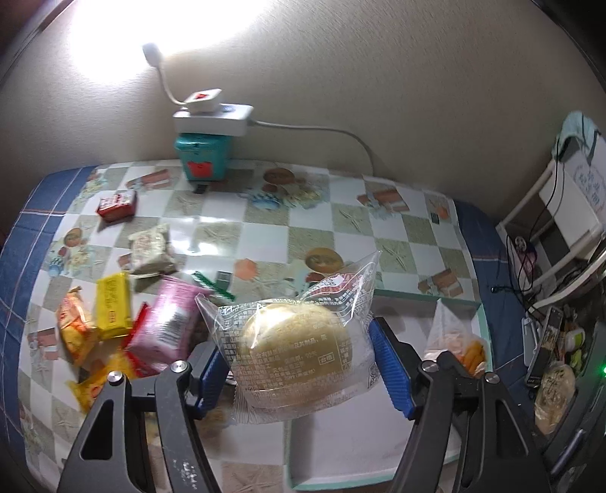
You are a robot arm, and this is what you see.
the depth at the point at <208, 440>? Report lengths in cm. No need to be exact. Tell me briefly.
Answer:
Roughly 17 centimeters from the viewpoint.
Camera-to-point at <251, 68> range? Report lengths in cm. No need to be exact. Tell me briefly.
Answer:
Maybe 25 centimeters.
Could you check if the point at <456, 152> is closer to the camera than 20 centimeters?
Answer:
No
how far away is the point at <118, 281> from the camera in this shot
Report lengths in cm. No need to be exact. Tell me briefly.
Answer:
About 22 centimeters from the camera.
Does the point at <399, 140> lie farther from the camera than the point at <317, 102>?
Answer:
Yes
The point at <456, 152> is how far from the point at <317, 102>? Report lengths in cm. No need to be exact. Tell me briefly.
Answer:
Estimated: 29 centimeters.
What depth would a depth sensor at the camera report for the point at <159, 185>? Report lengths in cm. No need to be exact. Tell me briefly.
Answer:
33 centimeters, roughly.
